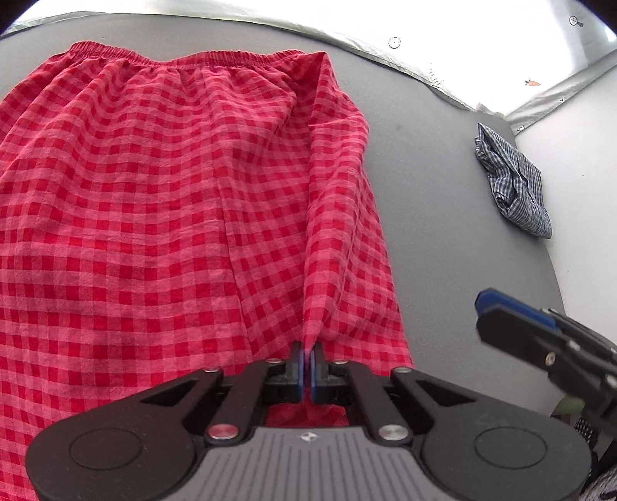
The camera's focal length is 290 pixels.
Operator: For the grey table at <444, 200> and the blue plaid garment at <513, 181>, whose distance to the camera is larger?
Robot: blue plaid garment
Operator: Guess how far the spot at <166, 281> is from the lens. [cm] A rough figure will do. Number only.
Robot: 15
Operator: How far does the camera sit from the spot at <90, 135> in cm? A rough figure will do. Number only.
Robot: 14
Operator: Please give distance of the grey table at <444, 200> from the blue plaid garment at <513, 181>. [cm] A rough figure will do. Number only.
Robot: 25
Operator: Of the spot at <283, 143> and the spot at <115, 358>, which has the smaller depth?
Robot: spot at <115, 358>
